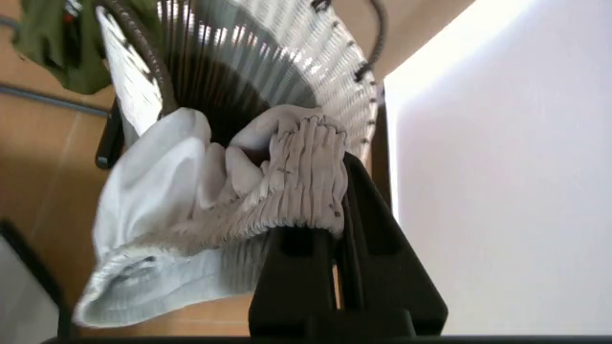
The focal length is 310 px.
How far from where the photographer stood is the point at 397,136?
93.3 cm

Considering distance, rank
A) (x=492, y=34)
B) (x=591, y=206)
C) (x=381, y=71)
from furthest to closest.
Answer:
(x=381, y=71) → (x=492, y=34) → (x=591, y=206)

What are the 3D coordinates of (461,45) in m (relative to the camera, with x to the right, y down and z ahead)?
(0.390, -0.320, 0.766)

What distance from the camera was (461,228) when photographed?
69.3 cm

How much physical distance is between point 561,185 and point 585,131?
0.097 m

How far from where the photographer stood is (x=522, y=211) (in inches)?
22.96

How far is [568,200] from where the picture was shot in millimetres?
520

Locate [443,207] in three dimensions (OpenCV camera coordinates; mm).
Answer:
(331, 81, 741)

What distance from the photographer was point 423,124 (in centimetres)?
84.4

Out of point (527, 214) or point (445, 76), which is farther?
point (445, 76)

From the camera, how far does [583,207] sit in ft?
1.638

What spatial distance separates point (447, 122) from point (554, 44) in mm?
255

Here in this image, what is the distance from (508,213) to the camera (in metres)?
0.606

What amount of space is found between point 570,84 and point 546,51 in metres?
0.088

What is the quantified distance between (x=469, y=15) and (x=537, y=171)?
42.7 cm

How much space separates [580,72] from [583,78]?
1.4cm

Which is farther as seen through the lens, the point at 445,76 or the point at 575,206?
the point at 445,76

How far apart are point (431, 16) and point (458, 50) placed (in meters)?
0.122

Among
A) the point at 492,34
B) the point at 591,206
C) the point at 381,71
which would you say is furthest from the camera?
the point at 381,71

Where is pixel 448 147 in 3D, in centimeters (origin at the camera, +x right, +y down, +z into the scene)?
(35.3, -6.4, 75.7)

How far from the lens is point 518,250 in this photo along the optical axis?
57.8 cm

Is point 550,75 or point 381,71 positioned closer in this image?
point 550,75

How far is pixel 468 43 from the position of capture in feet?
2.460
